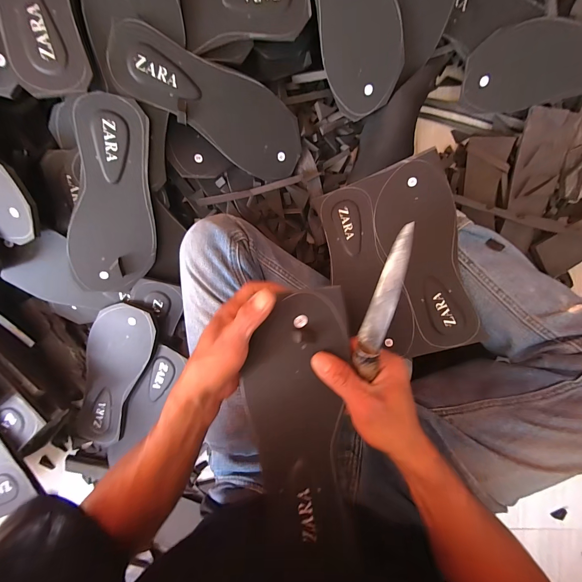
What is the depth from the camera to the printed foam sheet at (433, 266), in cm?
40.0
